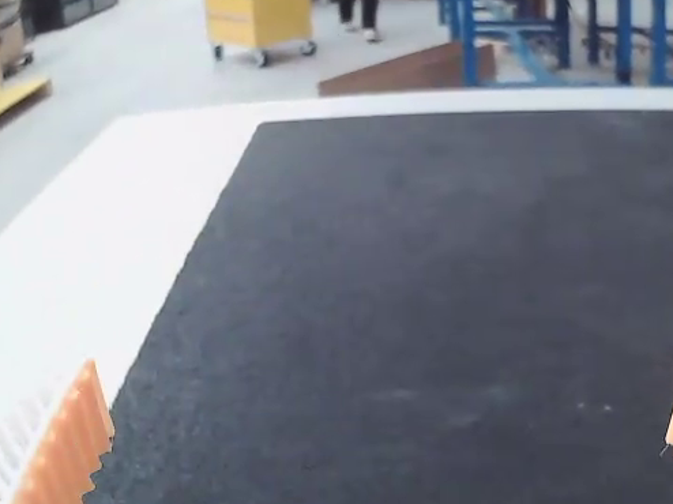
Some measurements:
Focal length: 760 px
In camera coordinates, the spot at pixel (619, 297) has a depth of 20 inches.
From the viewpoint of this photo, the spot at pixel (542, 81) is 123 inches away.
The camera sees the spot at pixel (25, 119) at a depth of 165 inches.
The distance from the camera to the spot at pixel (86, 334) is 21 inches.
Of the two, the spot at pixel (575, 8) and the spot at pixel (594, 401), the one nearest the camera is the spot at pixel (594, 401).
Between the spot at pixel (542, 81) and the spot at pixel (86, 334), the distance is 115 inches.
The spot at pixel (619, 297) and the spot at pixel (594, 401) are 5 inches apart.
